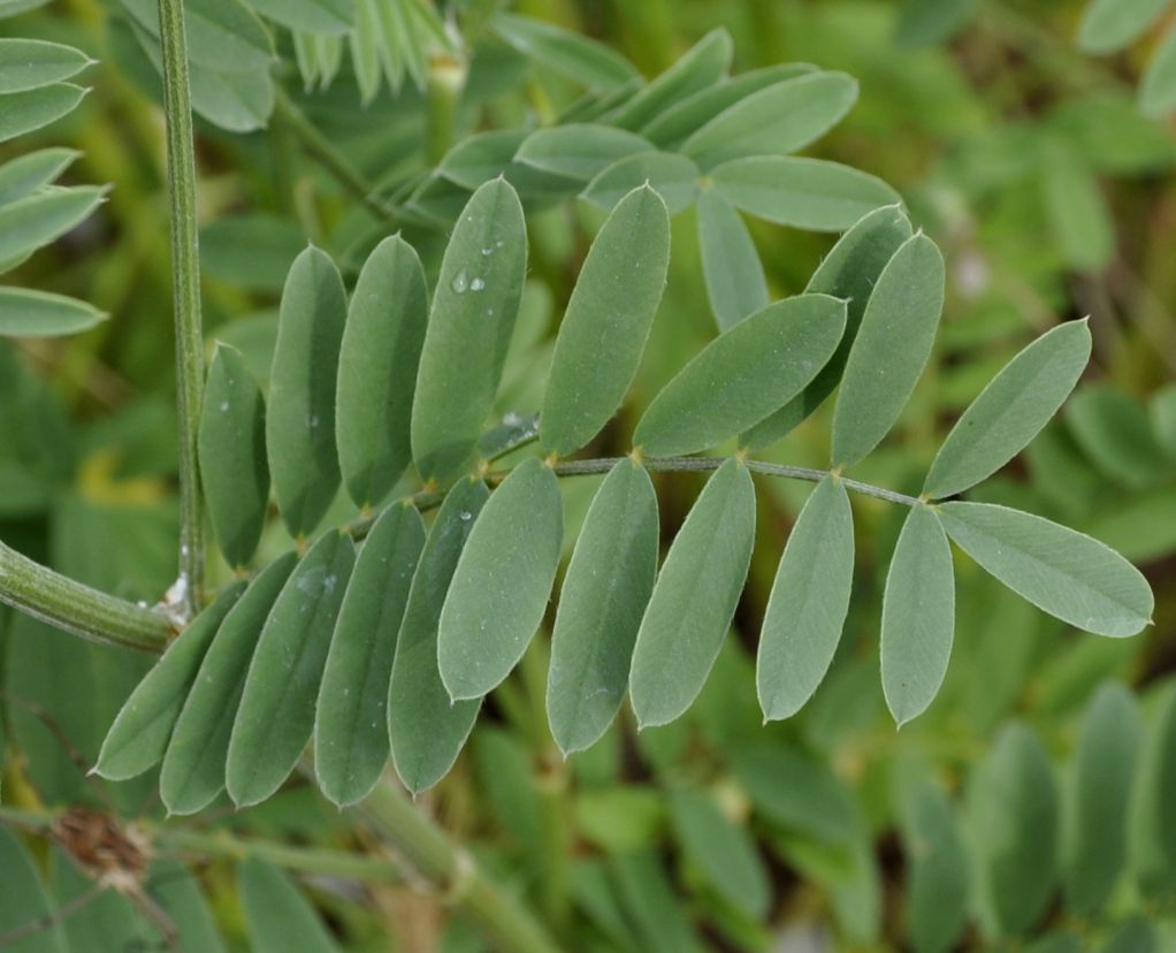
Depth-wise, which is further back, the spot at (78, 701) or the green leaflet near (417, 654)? spot at (78, 701)
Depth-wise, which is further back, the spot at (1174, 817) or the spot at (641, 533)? spot at (1174, 817)
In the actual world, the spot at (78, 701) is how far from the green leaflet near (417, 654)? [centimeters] 6.9
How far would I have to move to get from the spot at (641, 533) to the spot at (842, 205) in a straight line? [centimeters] 4.8
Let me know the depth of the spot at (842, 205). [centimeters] 23.1
